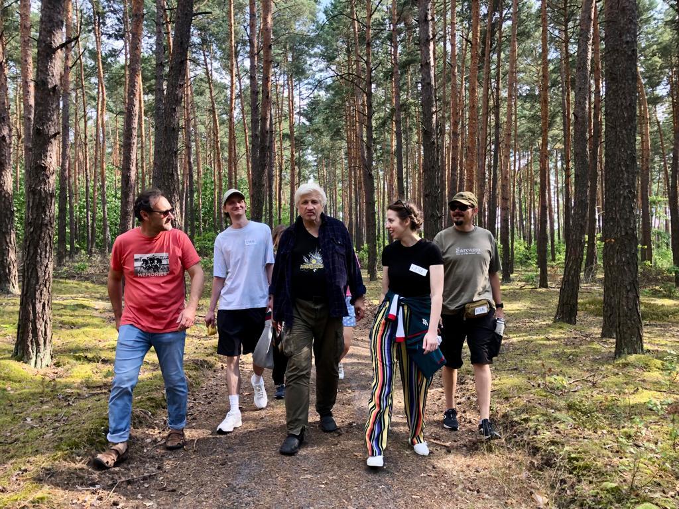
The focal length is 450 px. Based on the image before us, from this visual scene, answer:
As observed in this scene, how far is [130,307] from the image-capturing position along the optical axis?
11.9 feet

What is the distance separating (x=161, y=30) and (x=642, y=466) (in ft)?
40.4

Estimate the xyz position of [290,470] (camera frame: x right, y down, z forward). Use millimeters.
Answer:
(-375, 1645, 3420)

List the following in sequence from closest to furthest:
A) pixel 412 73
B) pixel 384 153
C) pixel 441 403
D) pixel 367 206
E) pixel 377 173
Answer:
pixel 441 403 < pixel 367 206 < pixel 412 73 < pixel 384 153 < pixel 377 173

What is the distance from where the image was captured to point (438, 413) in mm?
4926

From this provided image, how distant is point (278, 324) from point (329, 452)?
1153mm

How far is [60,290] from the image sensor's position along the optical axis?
1254cm

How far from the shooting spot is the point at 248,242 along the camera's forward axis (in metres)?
4.43

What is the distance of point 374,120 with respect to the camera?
2655 centimetres

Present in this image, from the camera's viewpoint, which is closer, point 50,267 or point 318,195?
point 318,195

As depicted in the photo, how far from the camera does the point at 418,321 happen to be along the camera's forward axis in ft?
12.0

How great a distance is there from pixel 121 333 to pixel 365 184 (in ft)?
48.3

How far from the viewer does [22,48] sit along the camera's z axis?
11.4 metres

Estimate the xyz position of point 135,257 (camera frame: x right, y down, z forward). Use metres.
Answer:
(-1.66, 0.02, 3.66)

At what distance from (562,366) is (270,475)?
175 inches

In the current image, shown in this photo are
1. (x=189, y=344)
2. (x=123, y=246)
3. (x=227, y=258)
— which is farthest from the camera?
(x=189, y=344)

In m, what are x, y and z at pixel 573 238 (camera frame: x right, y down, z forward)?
(4.86, -0.34, 9.34)

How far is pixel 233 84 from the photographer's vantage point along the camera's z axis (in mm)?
20641

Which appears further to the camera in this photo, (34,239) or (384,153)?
(384,153)

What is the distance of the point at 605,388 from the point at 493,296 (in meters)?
1.99

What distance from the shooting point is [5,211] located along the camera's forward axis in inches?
398

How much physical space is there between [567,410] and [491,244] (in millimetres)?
1791

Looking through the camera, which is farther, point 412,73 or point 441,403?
point 412,73
